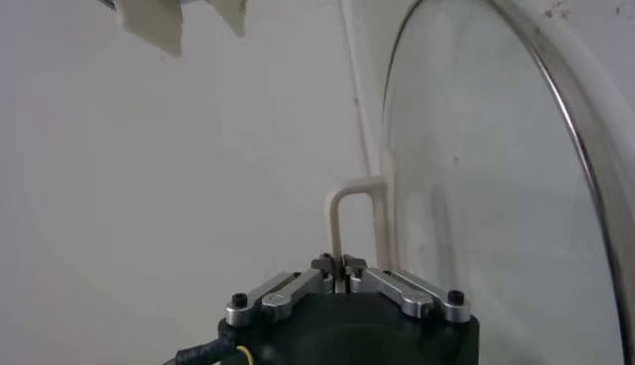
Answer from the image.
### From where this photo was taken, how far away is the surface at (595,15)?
Somewhere near 8.6 cm.

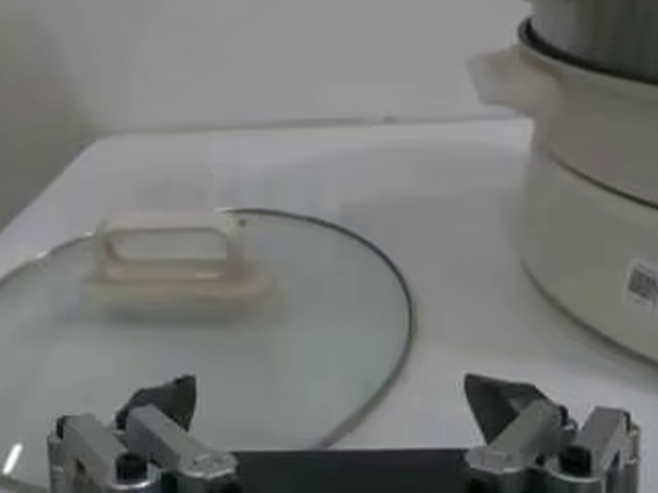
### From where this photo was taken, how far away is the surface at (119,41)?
Somewhere near 69.2 cm.

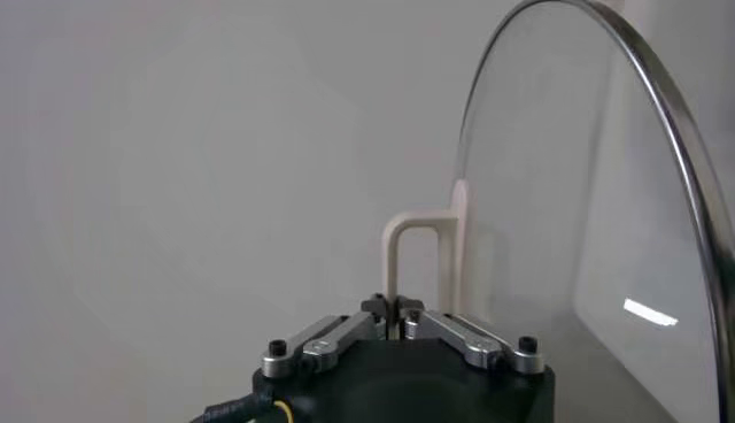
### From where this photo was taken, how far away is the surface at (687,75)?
Somewhere near 37.5 cm.

